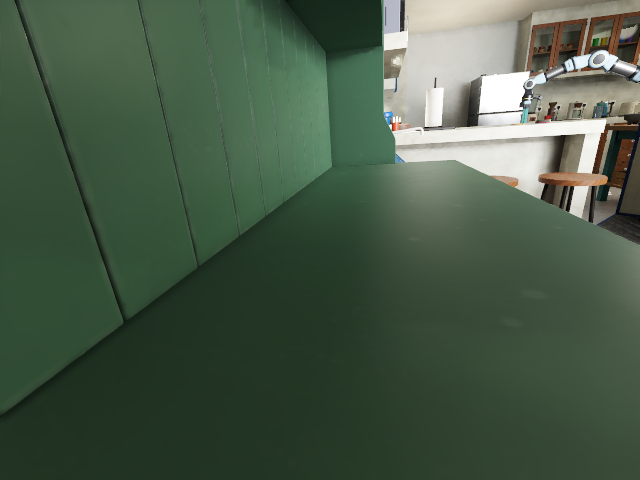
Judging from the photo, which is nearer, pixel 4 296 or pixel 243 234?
pixel 4 296

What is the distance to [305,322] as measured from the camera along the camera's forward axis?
0.679 ft

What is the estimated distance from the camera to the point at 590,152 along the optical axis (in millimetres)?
1932

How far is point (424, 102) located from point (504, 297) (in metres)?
5.74

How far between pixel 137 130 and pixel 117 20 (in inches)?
2.90

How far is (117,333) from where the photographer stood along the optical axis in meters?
0.21

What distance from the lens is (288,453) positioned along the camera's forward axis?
0.12m

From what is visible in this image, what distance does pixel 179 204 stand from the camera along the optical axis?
0.28 m

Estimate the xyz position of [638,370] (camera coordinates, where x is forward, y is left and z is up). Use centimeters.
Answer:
(14.9, -15.8, -6.5)

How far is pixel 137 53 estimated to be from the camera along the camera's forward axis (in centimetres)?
23.1

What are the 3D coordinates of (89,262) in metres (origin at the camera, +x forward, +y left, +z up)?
(0.194, 0.148, -0.014)

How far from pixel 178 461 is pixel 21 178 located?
6.32 inches

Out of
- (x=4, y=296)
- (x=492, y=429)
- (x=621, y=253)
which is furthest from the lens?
(x=621, y=253)

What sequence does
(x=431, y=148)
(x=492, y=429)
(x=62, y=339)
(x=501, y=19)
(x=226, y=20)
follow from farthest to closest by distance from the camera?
(x=501, y=19) > (x=431, y=148) > (x=226, y=20) > (x=62, y=339) > (x=492, y=429)

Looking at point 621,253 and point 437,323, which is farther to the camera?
point 621,253

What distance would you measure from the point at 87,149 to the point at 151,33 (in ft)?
0.40

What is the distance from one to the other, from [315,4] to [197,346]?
672 mm

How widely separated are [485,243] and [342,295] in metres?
0.18

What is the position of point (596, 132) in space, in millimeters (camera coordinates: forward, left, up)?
(1873, -1717, 667)

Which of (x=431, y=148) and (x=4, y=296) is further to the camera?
(x=431, y=148)

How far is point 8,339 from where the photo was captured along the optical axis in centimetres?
15.2

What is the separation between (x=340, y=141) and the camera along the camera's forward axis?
1.06 metres

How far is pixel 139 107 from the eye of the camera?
0.765 feet
